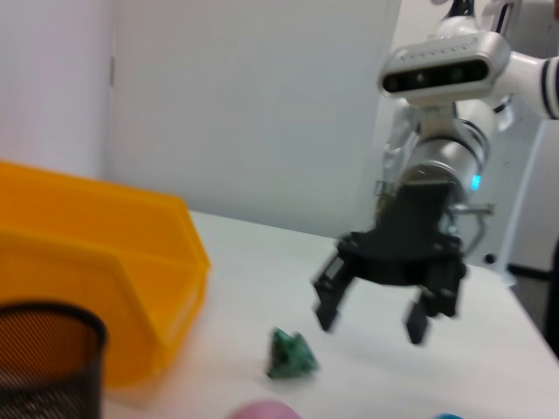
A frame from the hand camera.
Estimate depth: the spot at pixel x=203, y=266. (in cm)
49.6 cm.
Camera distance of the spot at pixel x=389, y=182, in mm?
2372 mm.
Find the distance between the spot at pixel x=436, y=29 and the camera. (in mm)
1947 mm.
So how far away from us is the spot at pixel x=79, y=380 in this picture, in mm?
271 mm.
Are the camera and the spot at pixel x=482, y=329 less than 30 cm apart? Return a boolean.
False
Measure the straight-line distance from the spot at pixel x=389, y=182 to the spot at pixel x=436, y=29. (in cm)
68.4 cm.
